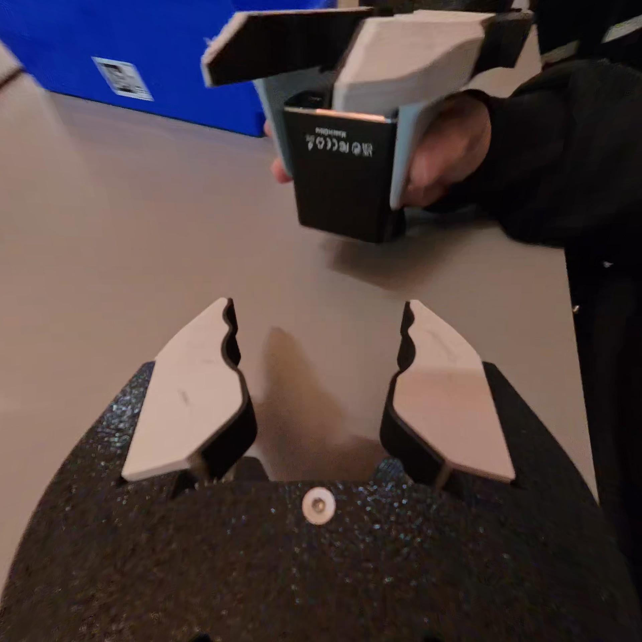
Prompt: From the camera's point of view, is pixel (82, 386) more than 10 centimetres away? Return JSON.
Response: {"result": true}

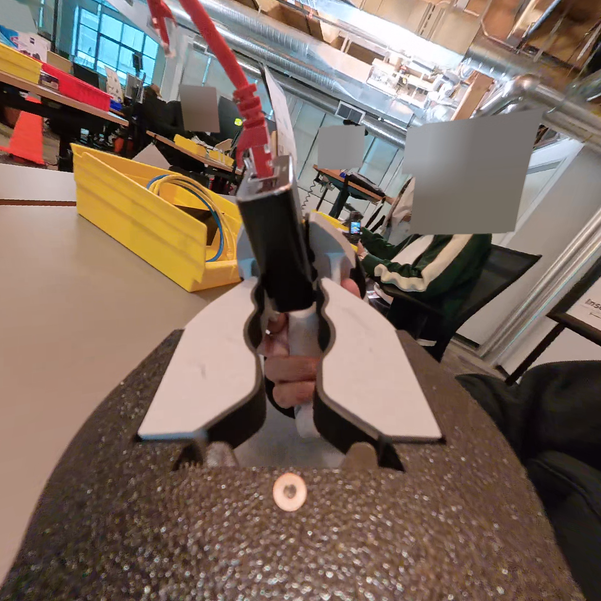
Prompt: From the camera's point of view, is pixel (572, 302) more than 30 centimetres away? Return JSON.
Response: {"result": true}

